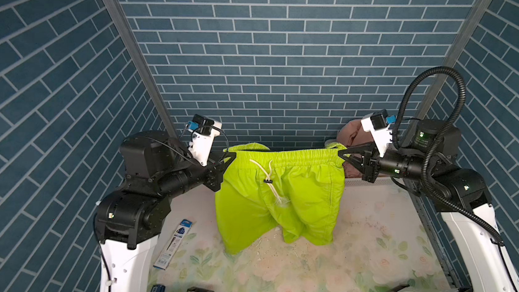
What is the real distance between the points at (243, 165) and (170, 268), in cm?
58.2
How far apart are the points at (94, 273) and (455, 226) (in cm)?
94.0
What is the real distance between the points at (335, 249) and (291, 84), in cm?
70.9
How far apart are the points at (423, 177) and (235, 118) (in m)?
0.913
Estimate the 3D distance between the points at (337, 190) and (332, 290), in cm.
39.7
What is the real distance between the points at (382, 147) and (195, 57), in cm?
81.1
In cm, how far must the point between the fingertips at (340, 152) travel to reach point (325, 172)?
6.8
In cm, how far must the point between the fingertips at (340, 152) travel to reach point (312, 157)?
7.1
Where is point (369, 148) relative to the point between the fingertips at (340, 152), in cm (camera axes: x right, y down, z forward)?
4.8, -0.2, -6.7
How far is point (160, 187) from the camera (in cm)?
39.2
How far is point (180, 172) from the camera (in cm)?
42.5
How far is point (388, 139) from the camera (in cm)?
48.1
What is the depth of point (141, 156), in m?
0.337
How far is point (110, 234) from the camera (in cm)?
33.2
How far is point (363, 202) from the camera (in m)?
1.038
